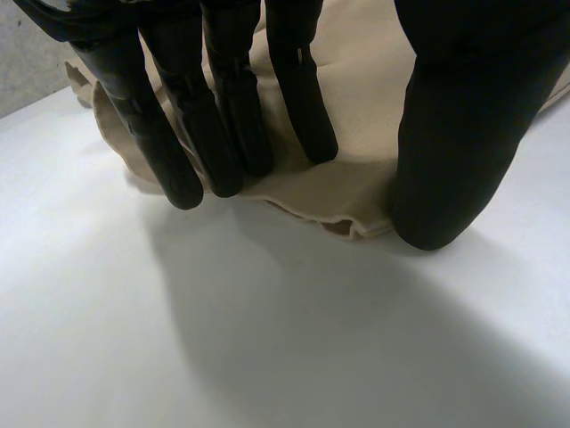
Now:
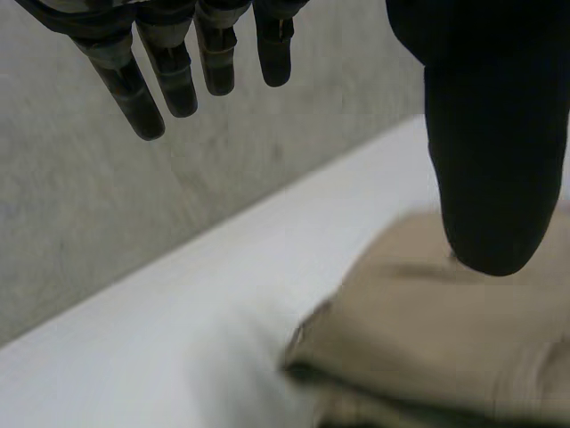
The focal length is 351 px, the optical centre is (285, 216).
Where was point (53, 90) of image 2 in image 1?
out of view
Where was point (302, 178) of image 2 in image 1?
out of view
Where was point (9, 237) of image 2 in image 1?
out of view
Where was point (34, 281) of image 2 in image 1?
out of view
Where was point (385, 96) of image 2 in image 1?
out of view
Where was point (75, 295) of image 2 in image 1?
[44, 85]
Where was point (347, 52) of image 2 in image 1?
out of view
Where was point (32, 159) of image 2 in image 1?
out of view
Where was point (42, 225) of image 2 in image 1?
out of view
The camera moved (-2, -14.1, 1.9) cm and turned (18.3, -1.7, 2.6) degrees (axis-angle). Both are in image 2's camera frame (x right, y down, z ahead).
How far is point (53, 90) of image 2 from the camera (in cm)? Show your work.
In image 1: out of view, so can't triangulate
Depth by eye ≈ 53.1 cm
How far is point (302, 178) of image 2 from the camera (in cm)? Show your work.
In image 1: out of view, so can't triangulate
Depth by eye ≈ 75.9 cm
